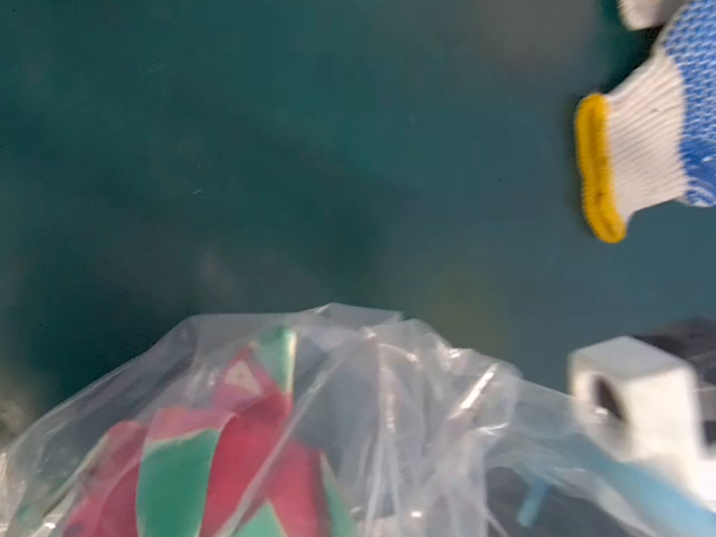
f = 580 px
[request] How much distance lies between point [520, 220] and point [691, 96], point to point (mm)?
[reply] 91
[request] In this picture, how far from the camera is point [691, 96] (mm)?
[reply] 303
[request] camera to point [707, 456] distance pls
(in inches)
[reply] 7.9
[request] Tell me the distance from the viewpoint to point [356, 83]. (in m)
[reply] 0.225
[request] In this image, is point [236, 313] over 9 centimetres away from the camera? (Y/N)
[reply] Y
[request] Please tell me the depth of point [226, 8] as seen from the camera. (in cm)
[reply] 18.9
